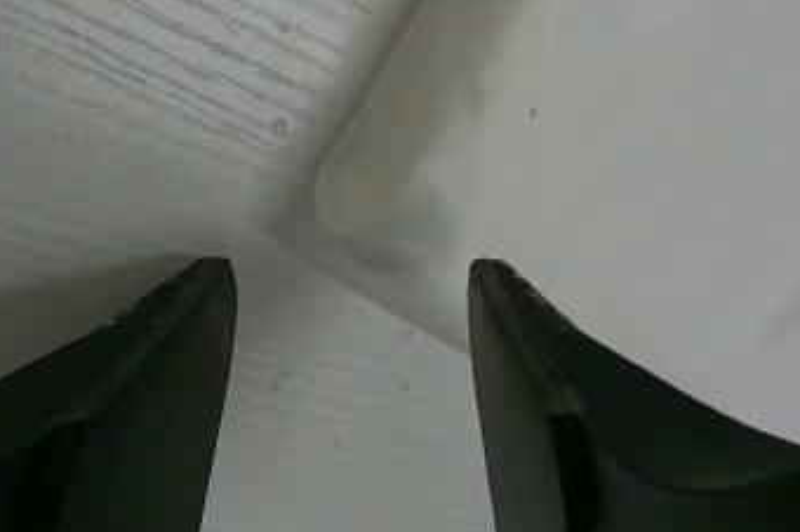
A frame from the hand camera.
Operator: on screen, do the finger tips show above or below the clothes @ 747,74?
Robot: below
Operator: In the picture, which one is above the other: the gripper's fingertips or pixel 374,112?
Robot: pixel 374,112
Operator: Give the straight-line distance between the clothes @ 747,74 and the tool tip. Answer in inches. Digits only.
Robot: 5.5
